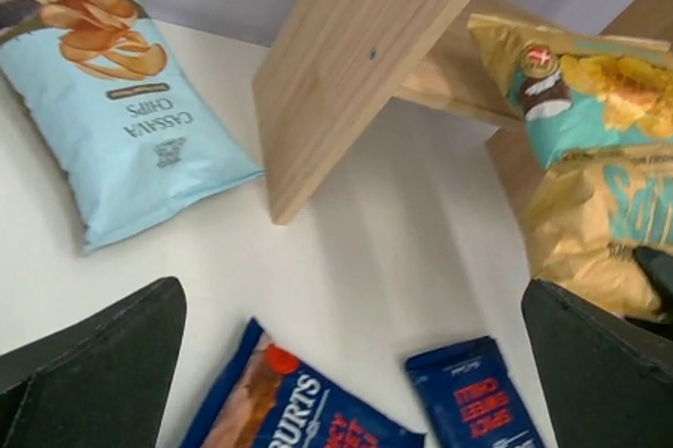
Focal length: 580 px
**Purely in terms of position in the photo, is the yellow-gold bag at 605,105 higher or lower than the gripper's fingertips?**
Higher.

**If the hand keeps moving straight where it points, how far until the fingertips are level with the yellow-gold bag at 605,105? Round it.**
26 centimeters.

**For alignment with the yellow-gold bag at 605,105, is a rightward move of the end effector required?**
Yes.

